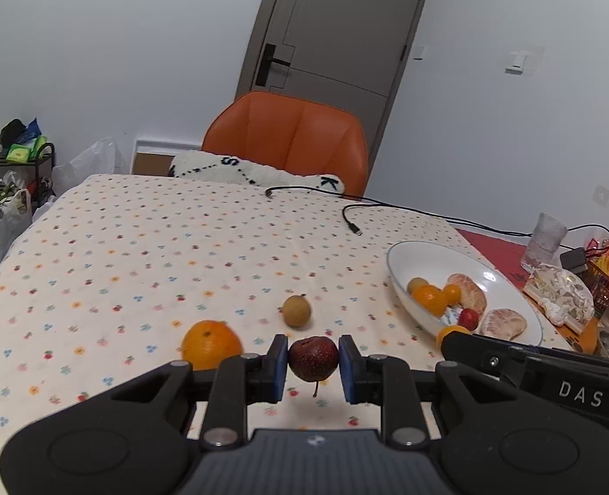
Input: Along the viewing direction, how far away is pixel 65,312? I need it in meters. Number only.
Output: 0.197
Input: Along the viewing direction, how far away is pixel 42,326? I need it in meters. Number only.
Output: 0.177
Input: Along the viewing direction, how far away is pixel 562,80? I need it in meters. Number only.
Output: 0.707
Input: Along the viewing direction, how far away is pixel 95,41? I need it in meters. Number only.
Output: 1.116
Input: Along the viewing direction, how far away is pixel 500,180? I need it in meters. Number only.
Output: 1.009
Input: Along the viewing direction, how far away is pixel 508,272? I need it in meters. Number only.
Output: 0.515
